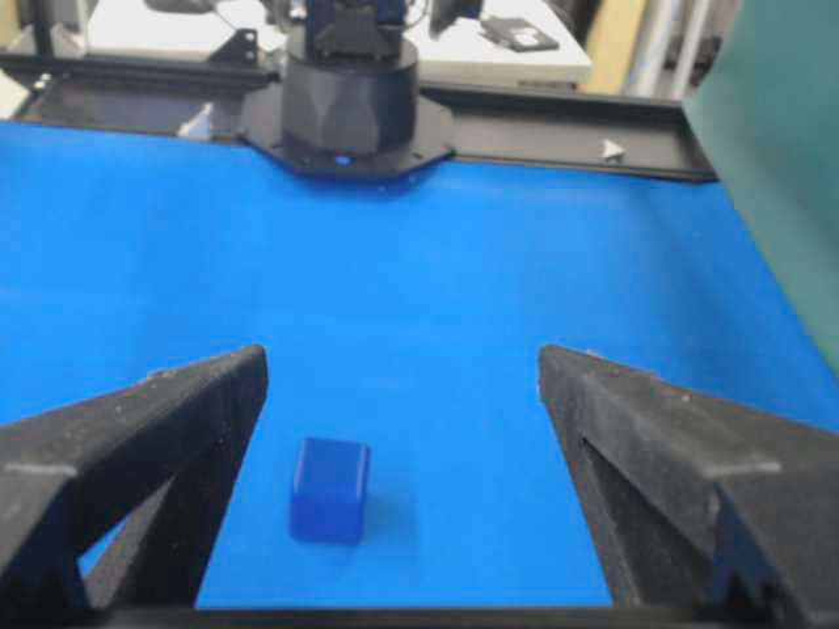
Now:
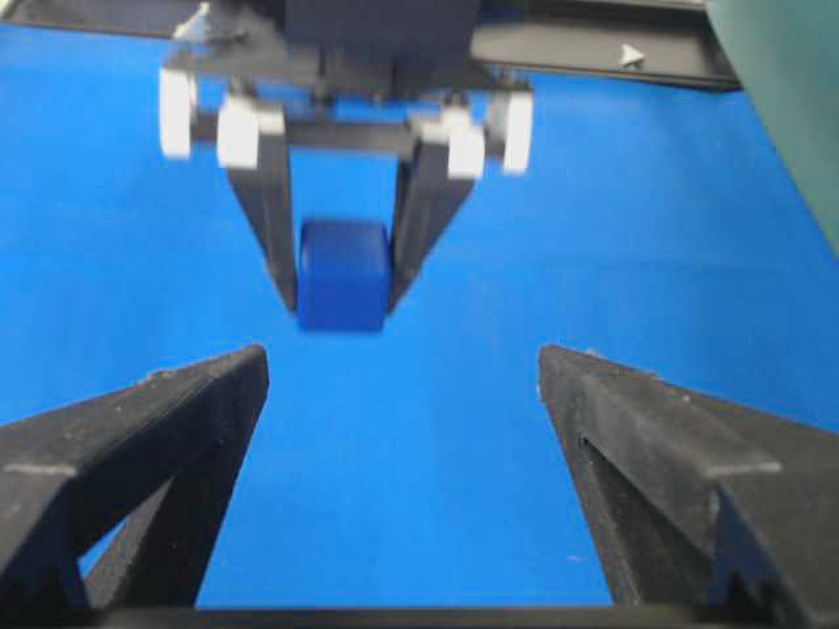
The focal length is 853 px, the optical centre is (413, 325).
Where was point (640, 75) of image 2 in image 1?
[620, 168]
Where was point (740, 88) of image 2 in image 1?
[717, 180]
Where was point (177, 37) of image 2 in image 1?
[181, 135]
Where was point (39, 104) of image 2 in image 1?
[46, 196]
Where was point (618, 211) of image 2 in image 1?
[600, 297]
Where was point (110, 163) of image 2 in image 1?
[112, 252]
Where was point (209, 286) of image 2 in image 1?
hidden
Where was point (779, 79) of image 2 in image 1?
[752, 171]
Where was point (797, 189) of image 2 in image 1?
[773, 275]
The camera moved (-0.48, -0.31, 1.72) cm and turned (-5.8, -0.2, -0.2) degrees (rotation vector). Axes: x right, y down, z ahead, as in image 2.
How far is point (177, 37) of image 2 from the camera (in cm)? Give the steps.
Same point in image 1: (181, 135)
Lens distortion: small
With the camera's turn undone = (181, 135) rotated by (5.8, 0.2, 0.2) degrees = (178, 41)
Shift in y = 41 - 37 = 4 px, too small to triangulate
Estimated depth: about 70.9 cm
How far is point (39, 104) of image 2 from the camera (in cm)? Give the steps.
Same point in image 1: (46, 196)
Lens distortion: small
With the camera's turn undone = (46, 196) rotated by (5.8, 0.2, 0.2) degrees = (43, 105)
Shift in x = 43 - 39 = 4 px, too small to triangulate
Estimated depth: about 63.8 cm
